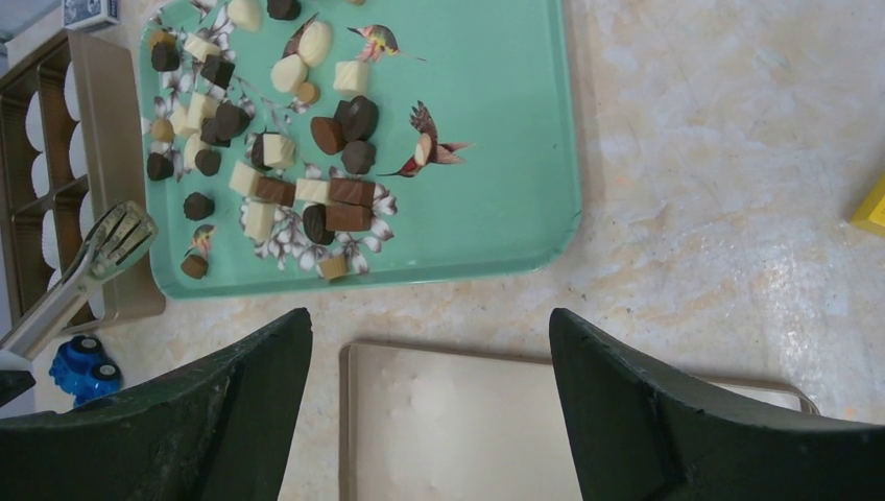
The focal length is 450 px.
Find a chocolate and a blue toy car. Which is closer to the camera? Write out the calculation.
Chocolate: at (317, 234), depth ≈ 38.0 cm
Blue toy car: at (84, 373), depth ≈ 52.2 cm
Compare the depths: 38.0 < 52.2
Closer to the camera: chocolate
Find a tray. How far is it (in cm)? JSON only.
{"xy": [477, 218], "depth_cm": 33.3}
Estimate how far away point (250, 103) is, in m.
0.43
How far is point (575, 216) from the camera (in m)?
0.29
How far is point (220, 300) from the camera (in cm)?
46.0
